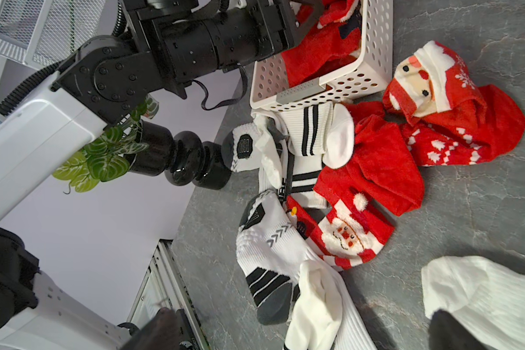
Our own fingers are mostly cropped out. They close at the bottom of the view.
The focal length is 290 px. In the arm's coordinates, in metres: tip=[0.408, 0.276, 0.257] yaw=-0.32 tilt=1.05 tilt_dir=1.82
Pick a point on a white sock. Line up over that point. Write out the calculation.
White sock: at (504, 317)
Spot straight below the gripper: (484, 300)
Error right in the picture ≈ 0.013 m
Error up in the picture ≈ -0.011 m
Picture right, in the arm's axes = (cos(yaw), sin(yaw)) = (cos(-0.32), sin(-0.32)) = (0.949, -0.315)
Picture up, in the arm's axes = (-sin(yaw), cos(yaw)) = (0.315, 0.949)
Move = error right * picture right + error up * picture up = 0.013 * (0.949, -0.315) + (-0.011) * (0.315, 0.949) = (0.009, -0.015) m
Goal = tip + move = (0.408, 0.276) + (0.009, -0.015) = (0.417, 0.261) m
Distance to move = sqrt(0.009^2 + (-0.015)^2) = 0.017 m
Already lined up (within 0.02 m)? 0.017 < 0.02, so yes
